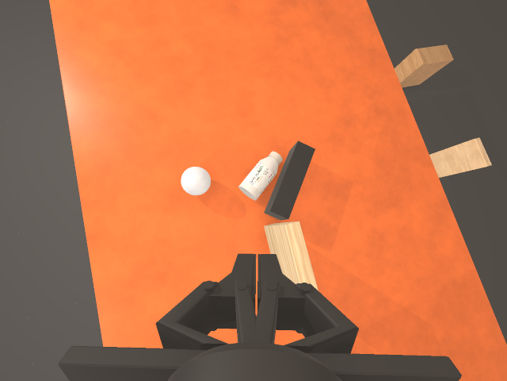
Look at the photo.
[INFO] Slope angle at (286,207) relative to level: 0 deg
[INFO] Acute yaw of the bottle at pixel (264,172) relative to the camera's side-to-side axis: 52 deg
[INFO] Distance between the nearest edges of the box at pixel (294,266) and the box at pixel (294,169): 0.5 inches
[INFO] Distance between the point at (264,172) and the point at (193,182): 5.5 inches
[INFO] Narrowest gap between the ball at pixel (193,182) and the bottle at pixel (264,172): 2.2 inches
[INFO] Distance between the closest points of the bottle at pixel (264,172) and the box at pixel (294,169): 0.4 inches
